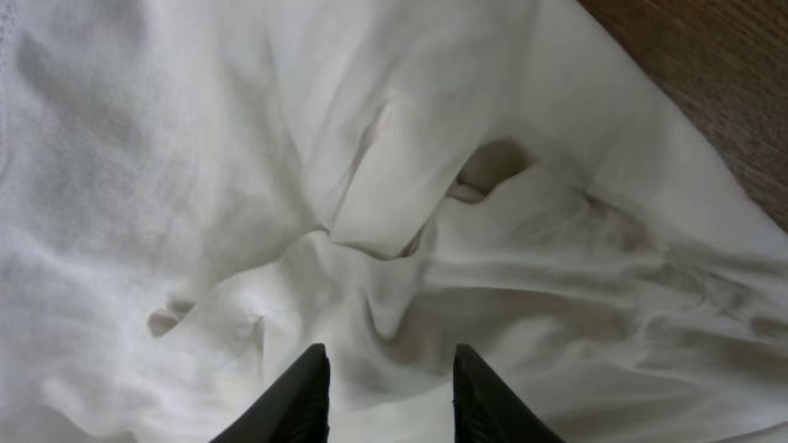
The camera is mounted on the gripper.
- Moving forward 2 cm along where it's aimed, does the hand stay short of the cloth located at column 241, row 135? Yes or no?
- yes
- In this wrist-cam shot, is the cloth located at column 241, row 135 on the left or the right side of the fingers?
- left
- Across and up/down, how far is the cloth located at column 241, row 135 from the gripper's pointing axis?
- 4.0 cm to the left; 4.6 cm up
